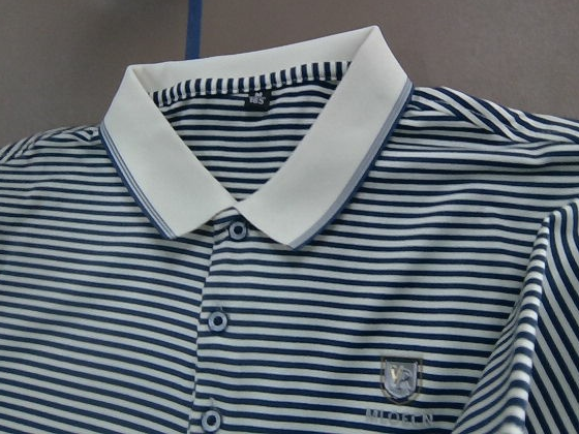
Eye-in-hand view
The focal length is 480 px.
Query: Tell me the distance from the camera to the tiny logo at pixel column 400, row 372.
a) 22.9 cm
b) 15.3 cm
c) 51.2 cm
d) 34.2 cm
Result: a
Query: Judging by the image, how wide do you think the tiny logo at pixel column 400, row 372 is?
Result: 1.9 cm
